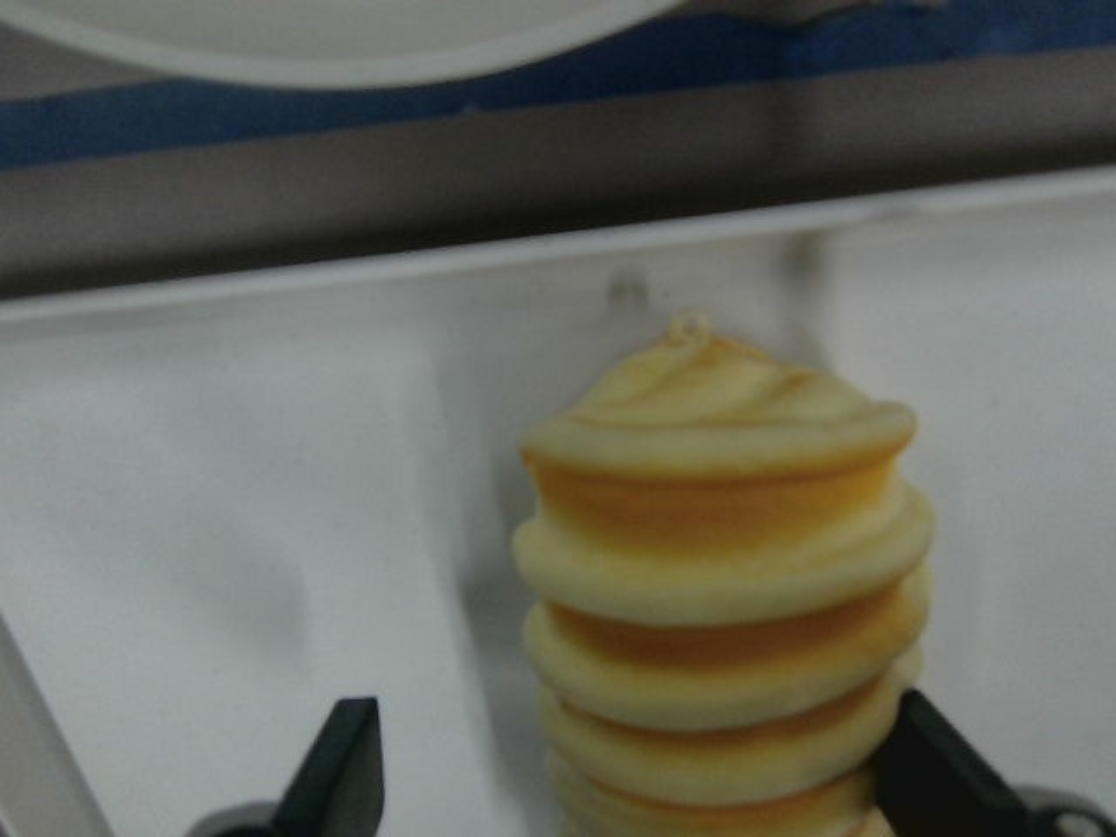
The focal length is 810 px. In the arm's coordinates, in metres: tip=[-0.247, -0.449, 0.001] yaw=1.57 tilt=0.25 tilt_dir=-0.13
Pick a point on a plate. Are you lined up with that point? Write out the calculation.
Plate: at (257, 42)
Where the gripper would land: (620, 688)
Gap right in the image ≈ -0.044 m
Gap up in the image ≈ 0.120 m
Image right, in the arm's axes = (cos(yaw), sin(yaw)) = (cos(1.57), sin(1.57)) = (0.001, 1.000)
Image up, in the arm's axes = (-sin(yaw), cos(yaw)) = (-1.000, 0.001)
Move = gap right × image right + gap up × image up = -0.044 × (0.001, 1.000) + 0.120 × (-1.000, 0.001) = (-0.120, -0.044) m
Goal = tip + move = (-0.247, -0.449) + (-0.120, -0.044) = (-0.367, -0.493) m
Length of the move = √((-0.120)² + (-0.044)²) = 0.128 m
Lined up (within 0.02 m)? 0.128 ≥ 0.02, so no
